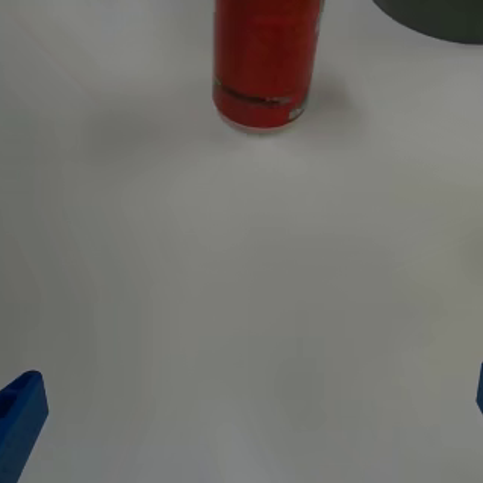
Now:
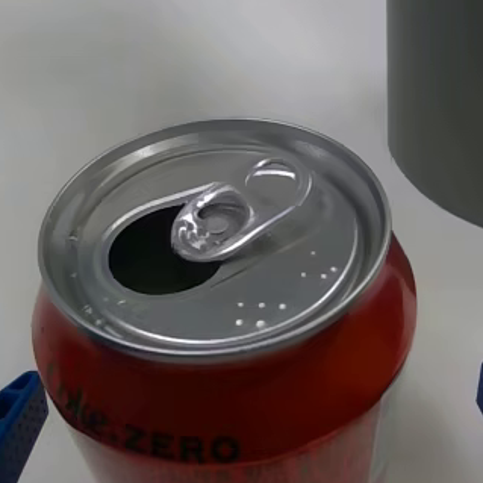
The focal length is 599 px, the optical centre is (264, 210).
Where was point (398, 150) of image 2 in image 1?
out of view
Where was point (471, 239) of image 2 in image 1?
[395, 27]
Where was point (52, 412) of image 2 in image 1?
[173, 53]
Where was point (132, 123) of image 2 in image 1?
out of view
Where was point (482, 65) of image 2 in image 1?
out of view
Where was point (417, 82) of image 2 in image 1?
out of view
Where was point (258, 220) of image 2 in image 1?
out of view
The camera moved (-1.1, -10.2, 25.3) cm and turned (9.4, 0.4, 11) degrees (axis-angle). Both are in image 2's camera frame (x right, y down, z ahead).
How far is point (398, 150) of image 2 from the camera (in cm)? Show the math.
Same point in image 1: out of view, so can't triangulate
Estimated depth ≈ 30.3 cm
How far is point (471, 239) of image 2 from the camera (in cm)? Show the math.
Same point in image 1: (395, 27)
Lens distortion: small
With the camera's turn undone = (395, 27) rotated by (-9.4, -0.4, -11) degrees = (359, 110)
Shift in y = 110 − 239 = -129 px
Pixels from centre = 110 − 210 = -100 px
Depth = (focal length × move down − pixels from centre × move ahead) ÷ shift = (599 × (-10.2) − (-100) × 25.3) ÷ (-129) = (-6109.8 − (-2530)) ÷ (-129) = -3579.8 ÷ (-129) = 27.8 cm
